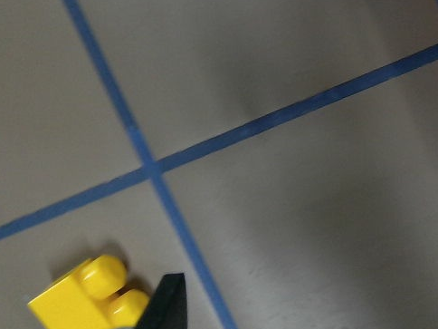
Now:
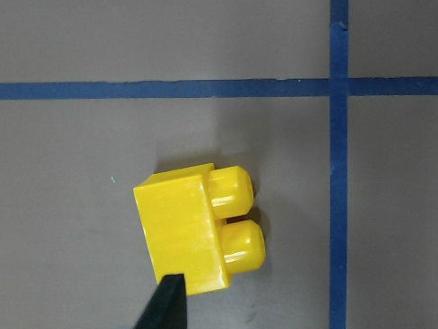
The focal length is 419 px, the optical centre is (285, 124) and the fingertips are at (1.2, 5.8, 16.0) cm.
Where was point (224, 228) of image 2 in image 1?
[111, 304]
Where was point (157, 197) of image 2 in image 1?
[47, 303]
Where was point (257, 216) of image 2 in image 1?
[137, 281]
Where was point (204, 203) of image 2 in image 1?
[81, 295]
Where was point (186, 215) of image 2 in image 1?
[73, 307]
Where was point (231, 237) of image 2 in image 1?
[115, 310]
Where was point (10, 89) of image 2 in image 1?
out of view
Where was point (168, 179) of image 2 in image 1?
[50, 285]
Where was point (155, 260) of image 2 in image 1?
out of view
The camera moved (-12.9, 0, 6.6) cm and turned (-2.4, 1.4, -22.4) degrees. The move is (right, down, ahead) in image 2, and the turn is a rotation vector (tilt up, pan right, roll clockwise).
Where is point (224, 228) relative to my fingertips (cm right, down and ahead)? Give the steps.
Same point in image 1: (111, 304)
Lens distortion: small
With the camera's turn undone = (111, 304) rotated by (2.4, -1.4, 22.4) degrees = (49, 205)
Parallax in x = 49 - 224 = -175 px
Pixels from centre = 49 - 285 = -236 px
Depth = (focal length * move right - pixels from centre * move ahead) / parallax = (419 * (-12.9) - (-236) * 6.6) / (-175) = (-5405.1 - (-1557.6)) / (-175) = -3847.5 / (-175) = 22.0 cm
Right of the camera = (x - centre x) * depth / focal length = (224 - 285) * 22.0 / 419 = -3.2 cm
Down from the camera = (y - centre y) * depth / focal length = (228 - 124) * 22.0 / 419 = 5.5 cm
From the fingertips = (right, down, depth) - fingertips = (-3.2, 5.5, 22.0) - (1.2, 5.8, 16.0) = (-4.4, -0.3, 6.0) cm
Between the fingers? no
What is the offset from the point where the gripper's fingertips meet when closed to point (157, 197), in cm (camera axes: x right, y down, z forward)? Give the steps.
Same point in image 1: (47, 303)
Lens distortion: small
With the camera's turn undone = (47, 303) rotated by (2.4, -1.4, 22.4) degrees = (-11, 180)
Parallax in x = -11 - 157 = -168 px
Pixels from centre = -11 - 285 = -296 px
Depth = (focal length * move right - pixels from centre * move ahead) / parallax = (419 * (-12.9) - (-296) * 6.6) / (-168) = (-5405.1 - (-1953.6)) / (-168) = -3451.5 / (-168) = 20.5 cm
Right of the camera = (x - centre x) * depth / focal length = (157 - 285) * 20.5 / 419 = -6.3 cm
Down from the camera = (y - centre y) * depth / focal length = (197 - 124) * 20.5 / 419 = 3.6 cm
From the fingertips = (right, down, depth) - fingertips = (-6.3, 3.6, 20.5) - (1.2, 5.8, 16.0) = (-7.5, -2.2, 4.5) cm
Between the fingers? no
